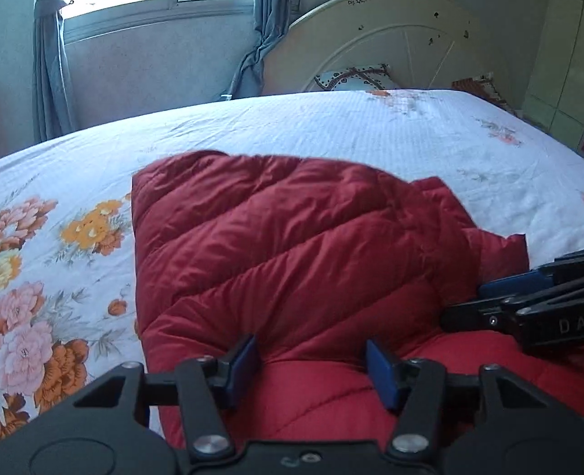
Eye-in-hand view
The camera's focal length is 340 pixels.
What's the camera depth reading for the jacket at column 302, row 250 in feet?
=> 0.5 feet
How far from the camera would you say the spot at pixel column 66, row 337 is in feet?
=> 0.7 feet
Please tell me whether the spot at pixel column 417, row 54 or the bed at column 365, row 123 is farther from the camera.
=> the spot at pixel column 417, row 54
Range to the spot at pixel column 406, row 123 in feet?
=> 1.9 feet
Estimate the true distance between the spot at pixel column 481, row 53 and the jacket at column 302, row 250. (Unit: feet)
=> 7.5 feet
